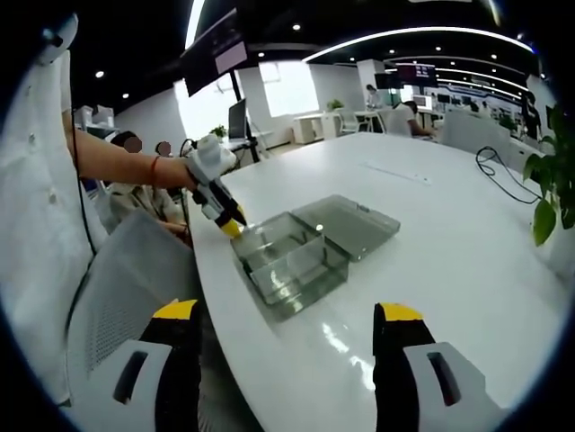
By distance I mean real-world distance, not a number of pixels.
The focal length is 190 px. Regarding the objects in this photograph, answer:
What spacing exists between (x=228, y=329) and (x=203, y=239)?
25.1 cm

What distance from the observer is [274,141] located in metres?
5.001

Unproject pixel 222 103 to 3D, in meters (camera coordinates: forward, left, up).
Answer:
(4.074, 1.711, 3.019)

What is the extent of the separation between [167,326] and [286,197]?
1.406ft

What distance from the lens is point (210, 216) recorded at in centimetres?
31.9

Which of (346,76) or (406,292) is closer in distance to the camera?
(406,292)

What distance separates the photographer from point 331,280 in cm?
21.5

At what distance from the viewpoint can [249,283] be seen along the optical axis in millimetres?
275

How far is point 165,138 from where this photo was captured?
3828 millimetres

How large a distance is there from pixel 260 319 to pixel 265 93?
5.513 m

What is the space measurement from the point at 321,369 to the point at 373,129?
378.6 centimetres

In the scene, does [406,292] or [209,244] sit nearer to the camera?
[406,292]

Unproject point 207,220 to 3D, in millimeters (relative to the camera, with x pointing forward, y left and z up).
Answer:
(484, 217, -2)

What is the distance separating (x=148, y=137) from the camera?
11.798ft

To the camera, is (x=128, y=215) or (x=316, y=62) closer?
(x=128, y=215)

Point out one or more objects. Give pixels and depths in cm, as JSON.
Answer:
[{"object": "table", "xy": [226, 279], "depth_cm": 28.9}]

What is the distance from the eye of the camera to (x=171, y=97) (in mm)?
3468

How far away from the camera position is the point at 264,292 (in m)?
0.247
